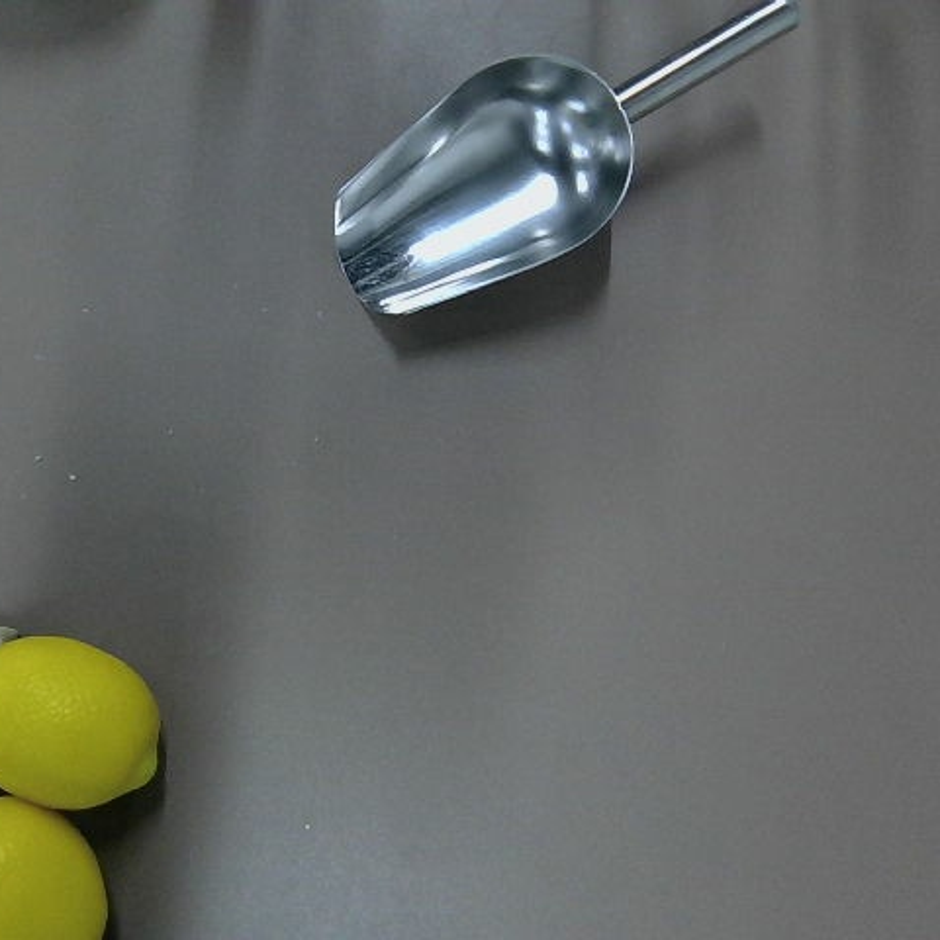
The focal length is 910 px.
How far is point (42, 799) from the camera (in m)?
0.375
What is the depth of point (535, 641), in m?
0.433
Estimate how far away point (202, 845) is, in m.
0.417
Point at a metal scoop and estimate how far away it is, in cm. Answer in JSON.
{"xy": [512, 171], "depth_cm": 43.7}
